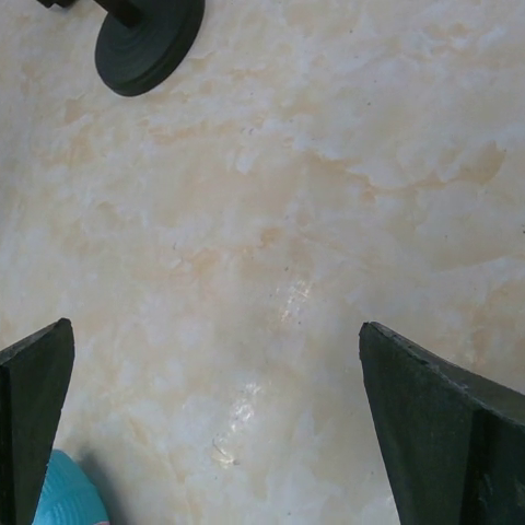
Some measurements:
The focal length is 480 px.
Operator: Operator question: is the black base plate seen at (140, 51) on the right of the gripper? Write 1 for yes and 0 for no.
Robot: 0
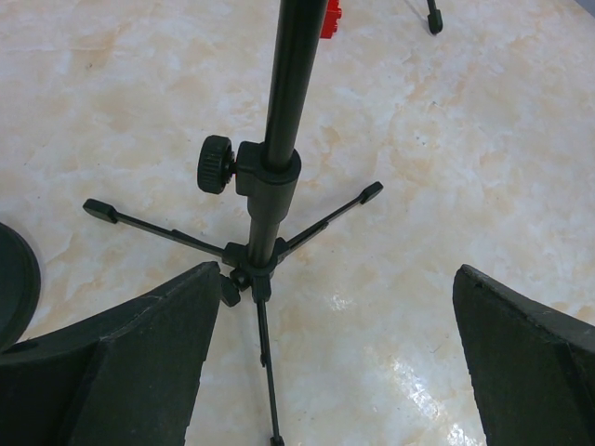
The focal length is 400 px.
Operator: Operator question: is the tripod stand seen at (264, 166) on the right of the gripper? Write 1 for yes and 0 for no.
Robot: 0
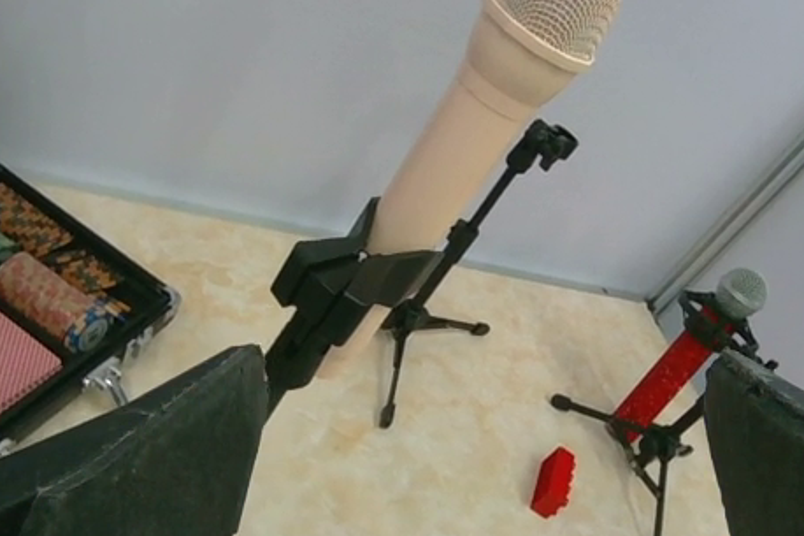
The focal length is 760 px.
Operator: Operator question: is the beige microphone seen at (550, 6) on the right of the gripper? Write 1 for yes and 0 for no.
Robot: 1
